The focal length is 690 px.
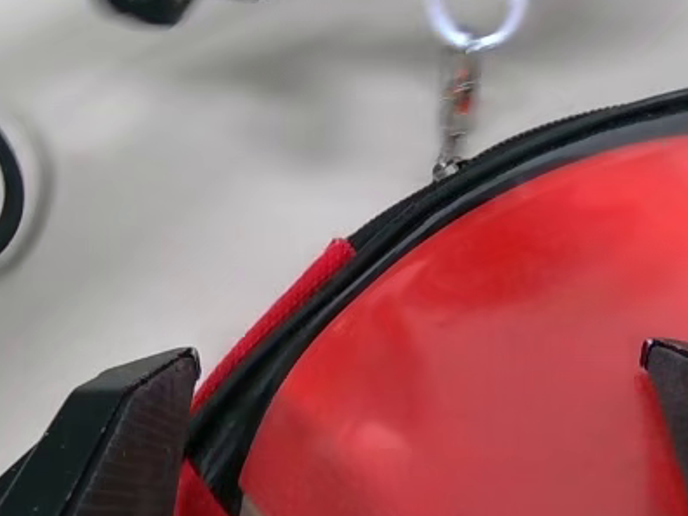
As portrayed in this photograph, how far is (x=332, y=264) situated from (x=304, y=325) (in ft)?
0.045

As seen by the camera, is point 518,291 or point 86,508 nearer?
point 86,508

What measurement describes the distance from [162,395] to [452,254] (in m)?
0.061

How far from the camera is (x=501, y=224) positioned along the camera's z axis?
0.424 ft

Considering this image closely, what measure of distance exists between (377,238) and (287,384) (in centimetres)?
3.3

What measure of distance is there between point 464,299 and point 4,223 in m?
0.141

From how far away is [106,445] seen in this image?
0.225ft

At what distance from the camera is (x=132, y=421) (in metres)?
0.076

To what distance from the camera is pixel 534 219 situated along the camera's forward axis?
0.423 ft

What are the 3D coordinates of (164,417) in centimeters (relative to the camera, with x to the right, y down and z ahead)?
(-2.3, 2.1, 8.8)

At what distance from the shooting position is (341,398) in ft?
0.359

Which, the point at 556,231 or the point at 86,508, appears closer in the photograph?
the point at 86,508

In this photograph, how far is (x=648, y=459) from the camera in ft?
0.321

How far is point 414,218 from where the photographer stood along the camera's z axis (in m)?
0.132

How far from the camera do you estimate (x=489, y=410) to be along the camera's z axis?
10.5cm

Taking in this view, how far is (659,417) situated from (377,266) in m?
0.053

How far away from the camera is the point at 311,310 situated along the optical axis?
120mm

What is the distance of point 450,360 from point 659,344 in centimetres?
3.2

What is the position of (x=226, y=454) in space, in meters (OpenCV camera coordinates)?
(-0.018, 0.031, 0.106)

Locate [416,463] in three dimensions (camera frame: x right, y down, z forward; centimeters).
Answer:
(1.1, 3.1, 10.1)
